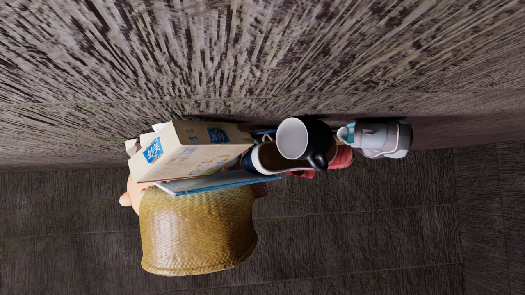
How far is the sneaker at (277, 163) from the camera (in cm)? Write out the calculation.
Edges: (241, 158), (336, 154)
Real span parallel to the image plane ≈ 24.3 cm
Span in the image = sqrt((336 - 241)^2 + (158 - 154)^2) = 95 px
Focal length ≈ 380 px
Distance from the camera = focal length * real span / span in the image = 380 * 24.3 / 95 = 97.2 cm
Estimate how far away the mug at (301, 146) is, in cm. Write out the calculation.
Edges: (275, 141), (334, 141)
Real span parallel to the image plane ≈ 11.9 cm
Span in the image = 334 - 275 = 59 px
Distance from the camera = focal length * real span / span in the image = 380 * 11.9 / 59 = 76.6 cm
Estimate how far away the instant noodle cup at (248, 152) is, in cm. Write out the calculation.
Edges: (267, 133), (250, 172)
Real span parallel to the image plane ≈ 12.2 cm
Span in the image = sqrt((267 - 250)^2 + (172 - 133)^2) = 43 px
Distance from the camera = focal length * real span / span in the image = 380 * 12.2 / 43 = 107.8 cm
